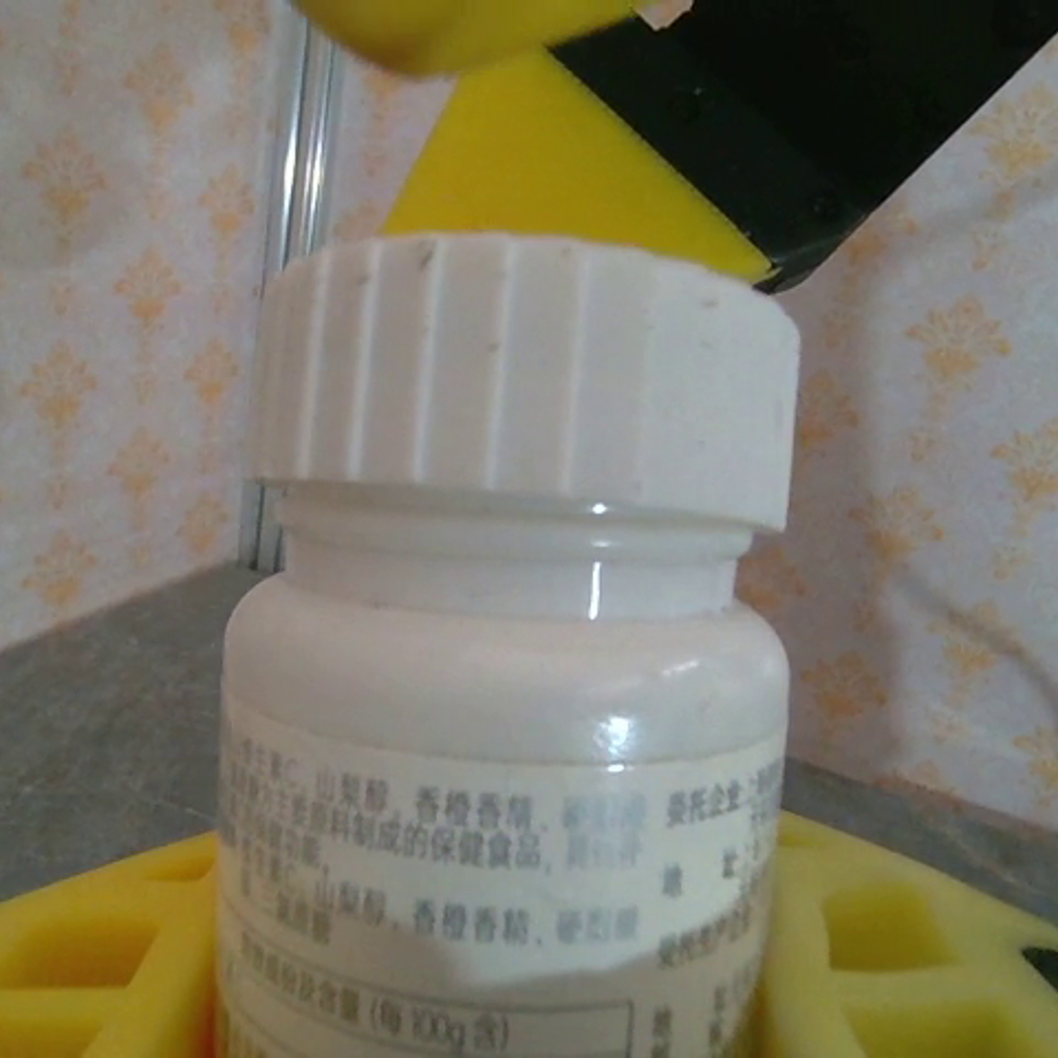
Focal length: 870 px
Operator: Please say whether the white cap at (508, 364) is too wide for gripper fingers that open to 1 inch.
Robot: Nope.
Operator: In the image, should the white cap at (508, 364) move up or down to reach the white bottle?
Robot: Down.
